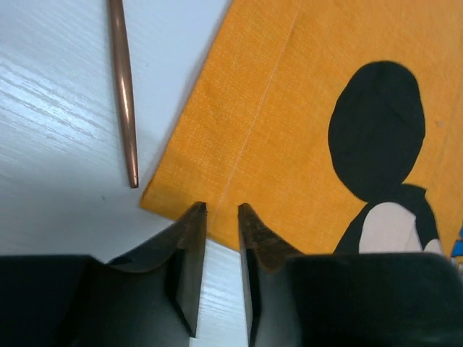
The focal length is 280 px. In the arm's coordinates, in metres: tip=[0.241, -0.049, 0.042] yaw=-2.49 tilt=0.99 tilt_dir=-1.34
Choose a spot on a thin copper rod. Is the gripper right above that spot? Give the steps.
Thin copper rod: at (124, 87)
Spot straight below the gripper: (195, 202)
Error right in the image ≈ -0.044 m
Error up in the image ≈ 0.065 m
Image right, in the arm's axes = (cos(yaw), sin(yaw)) = (cos(-2.49), sin(-2.49)) = (-0.795, -0.606)
Image up, in the arm's axes = (-sin(yaw), cos(yaw)) = (0.606, -0.795)
Move = error right × image right + error up × image up = -0.044 × (-0.795, -0.606) + 0.065 × (0.606, -0.795) = (0.074, -0.025) m
Target = tip + move = (0.241, -0.049) + (0.074, -0.025) = (0.315, -0.074) m
Length of the move = √(0.074² + (-0.025)²) = 0.078 m
Lined up (within 0.02 m)? 0.078 ≥ 0.02, so no
